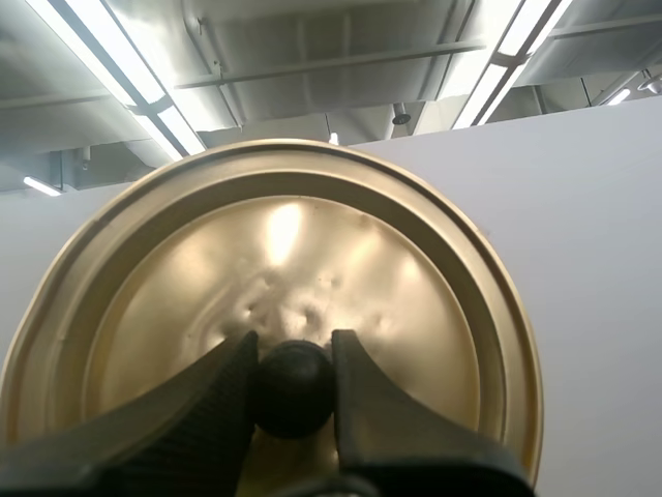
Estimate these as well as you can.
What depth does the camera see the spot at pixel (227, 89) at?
124.6 cm
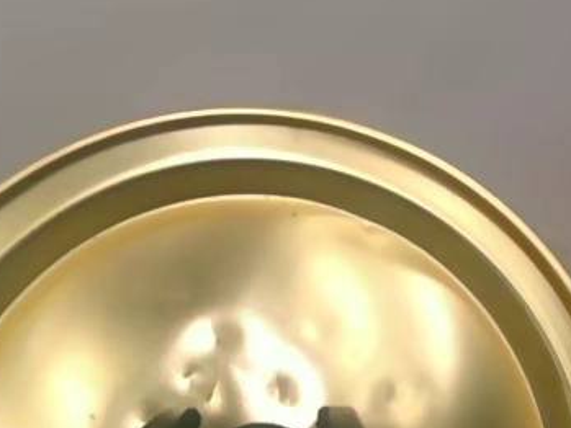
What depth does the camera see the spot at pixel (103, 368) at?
14.4 cm
